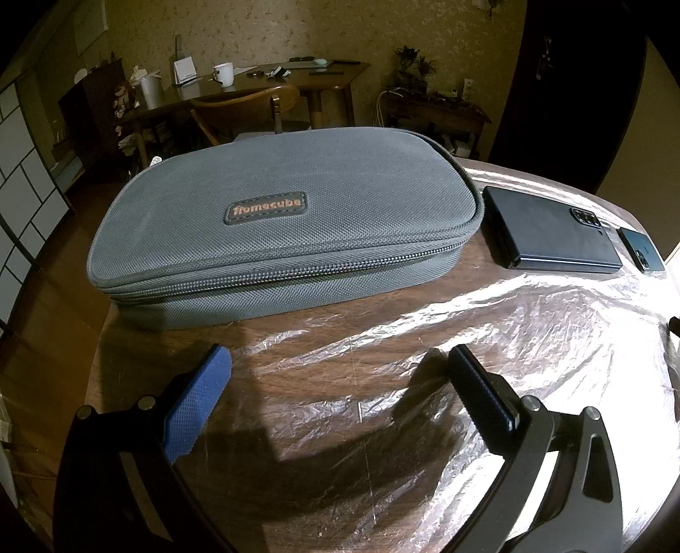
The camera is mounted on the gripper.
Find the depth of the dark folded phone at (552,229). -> 0.143 m
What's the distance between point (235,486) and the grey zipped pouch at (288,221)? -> 0.113 m
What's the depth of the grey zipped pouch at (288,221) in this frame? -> 0.100 m
